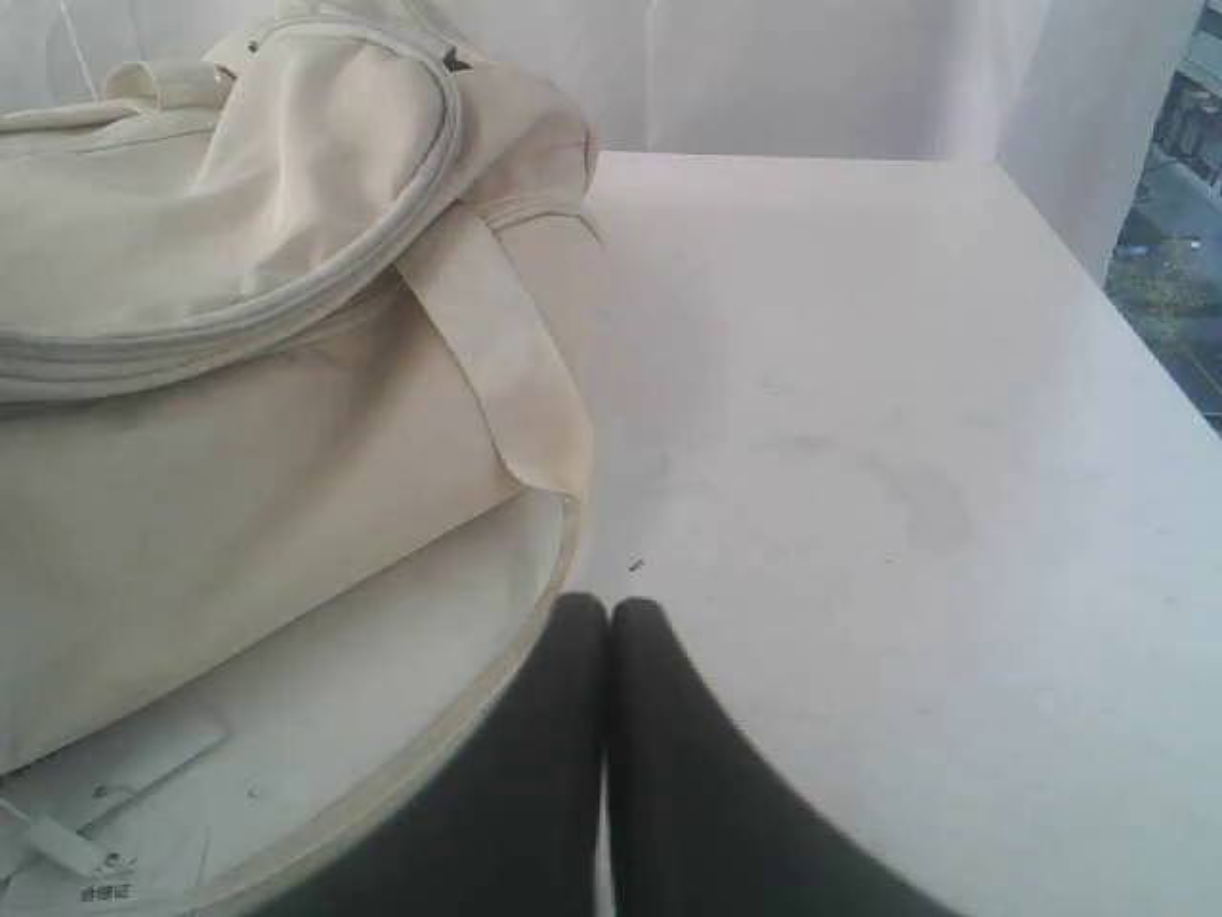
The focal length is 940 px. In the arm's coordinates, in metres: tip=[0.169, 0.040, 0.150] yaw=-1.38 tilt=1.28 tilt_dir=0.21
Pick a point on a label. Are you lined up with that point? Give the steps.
Label: pixel (105, 822)
Spot straight below the gripper: below the picture
Offset right in the picture ≈ -0.149 m
Offset up in the picture ≈ 0.074 m
Picture right, in the arm's axes = (cos(yaw), sin(yaw)) = (cos(-1.38), sin(-1.38)) = (0.190, -0.982)
Picture up, in the arm's axes = (-sin(yaw), cos(yaw)) = (0.982, 0.190)
Move = offset right × picture right + offset up × picture up = -0.149 × (0.190, -0.982) + 0.074 × (0.982, 0.190) = (0.044, 0.160) m
Goal = tip + move = (0.169, 0.040) + (0.044, 0.160) = (0.213, 0.200) m
Length of the move = √(0.044² + 0.160²) = 0.166 m
Lined up (within 0.02 m)? 0.166 ≥ 0.02, so no
